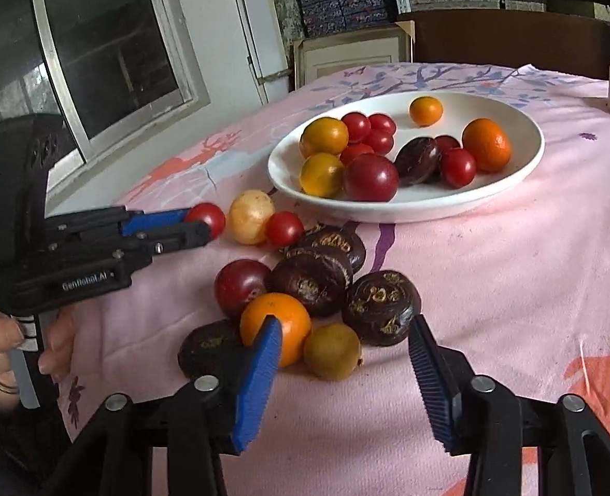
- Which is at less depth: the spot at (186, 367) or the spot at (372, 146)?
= spot at (186, 367)
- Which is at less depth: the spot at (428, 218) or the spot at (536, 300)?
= spot at (536, 300)
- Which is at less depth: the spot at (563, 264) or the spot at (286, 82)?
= spot at (563, 264)
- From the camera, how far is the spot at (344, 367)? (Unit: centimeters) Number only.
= 13.6
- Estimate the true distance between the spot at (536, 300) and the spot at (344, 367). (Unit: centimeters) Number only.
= 11.1
